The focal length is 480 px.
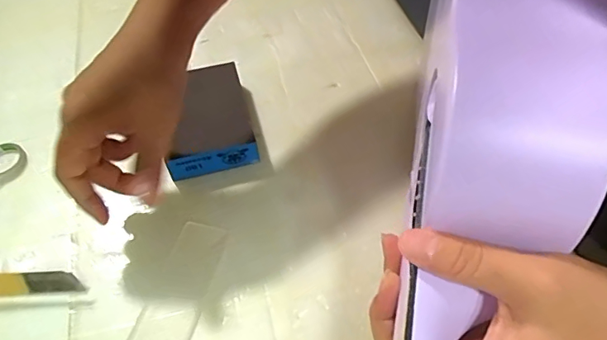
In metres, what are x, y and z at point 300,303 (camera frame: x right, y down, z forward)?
(-0.002, 0.084, 0.304)

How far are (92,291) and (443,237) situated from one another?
233mm

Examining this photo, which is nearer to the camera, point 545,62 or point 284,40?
point 545,62

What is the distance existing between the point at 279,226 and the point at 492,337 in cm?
17.3

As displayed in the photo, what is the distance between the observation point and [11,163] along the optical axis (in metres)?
0.388

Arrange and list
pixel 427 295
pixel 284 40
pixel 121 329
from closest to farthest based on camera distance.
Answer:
pixel 427 295
pixel 121 329
pixel 284 40

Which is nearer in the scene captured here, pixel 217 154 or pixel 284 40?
pixel 217 154

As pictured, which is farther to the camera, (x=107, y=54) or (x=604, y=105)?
(x=107, y=54)

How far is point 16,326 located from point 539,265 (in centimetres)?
30.4

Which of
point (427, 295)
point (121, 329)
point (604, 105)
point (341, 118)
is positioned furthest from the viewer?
point (341, 118)

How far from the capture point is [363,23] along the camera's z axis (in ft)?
1.576

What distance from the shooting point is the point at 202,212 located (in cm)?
35.1

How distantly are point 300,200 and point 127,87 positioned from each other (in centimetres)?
14.3

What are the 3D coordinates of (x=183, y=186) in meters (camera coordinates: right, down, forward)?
(-0.091, 0.013, 0.367)

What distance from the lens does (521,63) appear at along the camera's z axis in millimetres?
199

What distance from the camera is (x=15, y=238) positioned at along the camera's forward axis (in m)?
0.347

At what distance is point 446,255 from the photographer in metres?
0.201

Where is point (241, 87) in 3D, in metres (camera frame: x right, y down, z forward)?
(-0.055, -0.074, 0.429)

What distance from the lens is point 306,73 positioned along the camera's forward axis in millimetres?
446

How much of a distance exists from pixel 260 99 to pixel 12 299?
0.238 metres

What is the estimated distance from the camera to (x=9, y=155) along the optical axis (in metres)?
0.394

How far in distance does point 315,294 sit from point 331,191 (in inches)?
3.18

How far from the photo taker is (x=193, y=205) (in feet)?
1.163
